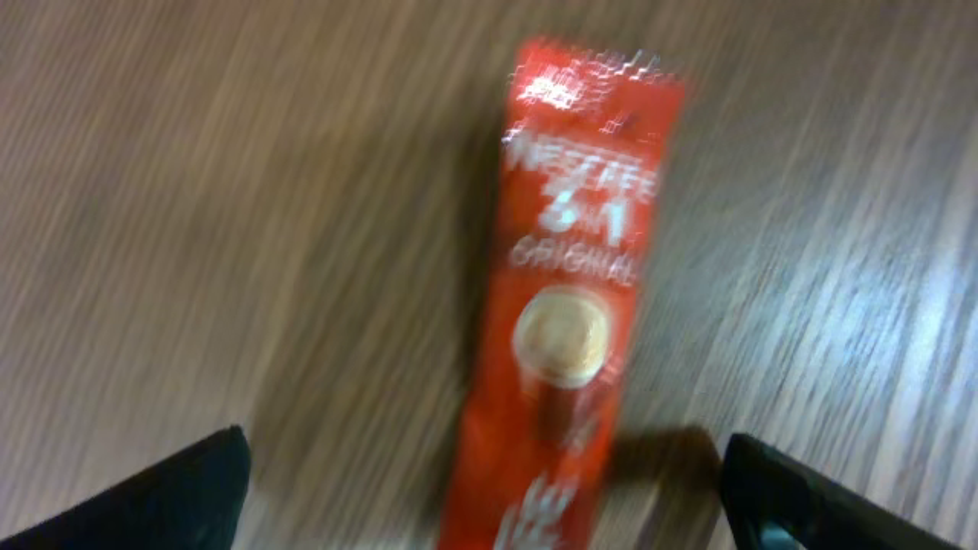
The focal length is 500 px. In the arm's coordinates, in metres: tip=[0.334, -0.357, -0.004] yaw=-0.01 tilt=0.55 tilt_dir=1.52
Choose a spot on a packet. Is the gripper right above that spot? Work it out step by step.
Packet: at (592, 112)
Spot straight below the gripper: (483, 455)
Error right in the picture ≈ 0.020 m
Error up in the picture ≈ 0.064 m
Picture right, in the arm's axes = (cos(yaw), sin(yaw)) = (cos(-0.01), sin(-0.01)) = (1.000, -0.010)
Picture up, in the arm's axes = (-sin(yaw), cos(yaw)) = (0.010, 1.000)
Move = error right * picture right + error up * picture up = 0.020 * (1.000, -0.010) + 0.064 * (0.010, 1.000) = (0.021, 0.064) m
New position = tip + move = (0.334, -0.357) + (0.021, 0.064) = (0.355, -0.293) m
Length of the move = sqrt(0.021^2 + 0.064^2) = 0.067 m
Lined up (within 0.02 m)? 0.067 >= 0.02, so no
